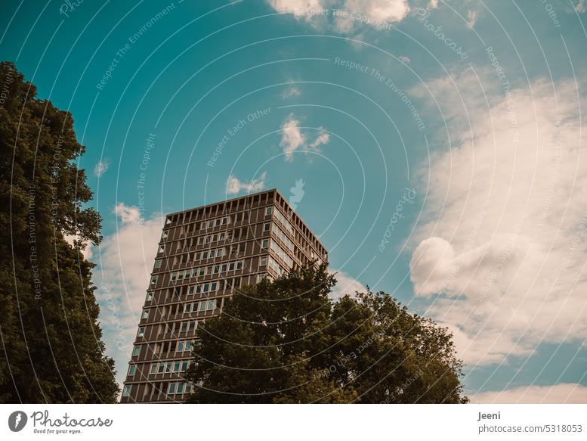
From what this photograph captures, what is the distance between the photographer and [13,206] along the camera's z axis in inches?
727

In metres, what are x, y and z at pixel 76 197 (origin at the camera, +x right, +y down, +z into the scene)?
(-13.02, -1.36, 27.03)

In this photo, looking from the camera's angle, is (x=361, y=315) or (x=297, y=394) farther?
(x=361, y=315)

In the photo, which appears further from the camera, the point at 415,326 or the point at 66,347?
the point at 415,326

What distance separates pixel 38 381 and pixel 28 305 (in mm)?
3271

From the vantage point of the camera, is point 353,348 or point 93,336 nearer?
point 93,336

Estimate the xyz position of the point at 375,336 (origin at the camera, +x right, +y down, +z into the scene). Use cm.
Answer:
(511, 728, 2805)

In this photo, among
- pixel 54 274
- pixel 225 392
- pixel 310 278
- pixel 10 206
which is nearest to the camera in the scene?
pixel 10 206

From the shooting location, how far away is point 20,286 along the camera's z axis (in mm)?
18801

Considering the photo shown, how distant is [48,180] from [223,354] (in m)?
15.8

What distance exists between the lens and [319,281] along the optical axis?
33.0 meters

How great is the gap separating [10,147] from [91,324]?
938cm

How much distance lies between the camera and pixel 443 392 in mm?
28971

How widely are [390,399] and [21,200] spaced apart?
22.4 metres

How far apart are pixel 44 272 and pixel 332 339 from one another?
1677 cm

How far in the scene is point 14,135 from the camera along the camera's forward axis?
63.6 ft

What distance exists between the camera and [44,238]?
20.5m

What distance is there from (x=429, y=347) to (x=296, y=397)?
52.5 ft

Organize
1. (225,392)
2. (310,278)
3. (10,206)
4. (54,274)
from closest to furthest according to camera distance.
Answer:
1. (10,206)
2. (54,274)
3. (225,392)
4. (310,278)

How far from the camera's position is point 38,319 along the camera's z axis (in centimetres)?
2040

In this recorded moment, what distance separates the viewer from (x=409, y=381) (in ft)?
89.1

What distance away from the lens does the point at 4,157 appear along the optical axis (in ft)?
63.3

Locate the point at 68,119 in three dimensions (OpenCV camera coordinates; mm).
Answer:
(-12830, -5727, 25652)
